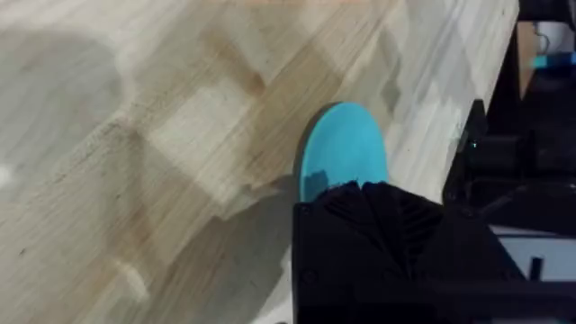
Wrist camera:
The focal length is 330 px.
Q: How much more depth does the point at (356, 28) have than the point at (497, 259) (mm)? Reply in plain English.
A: Something like 126 millimetres.
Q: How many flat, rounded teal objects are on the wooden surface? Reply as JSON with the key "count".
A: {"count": 1}
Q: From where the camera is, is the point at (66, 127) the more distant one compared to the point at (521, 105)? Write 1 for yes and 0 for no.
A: 0
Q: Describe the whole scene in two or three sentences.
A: A flat, rounded teal object sits on a light wooden surface with visible grain, partly hidden by a black gripper at the bottom of the view. Soft shadows fall across the wood. The right side is mostly dark, with a small blue and teal item near the top corner.
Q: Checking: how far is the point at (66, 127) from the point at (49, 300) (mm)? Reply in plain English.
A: Somewhere around 63 millimetres.
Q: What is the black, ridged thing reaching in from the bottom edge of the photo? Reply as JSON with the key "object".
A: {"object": "gripper"}
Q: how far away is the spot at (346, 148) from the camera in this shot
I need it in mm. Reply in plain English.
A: About 249 millimetres from the camera.
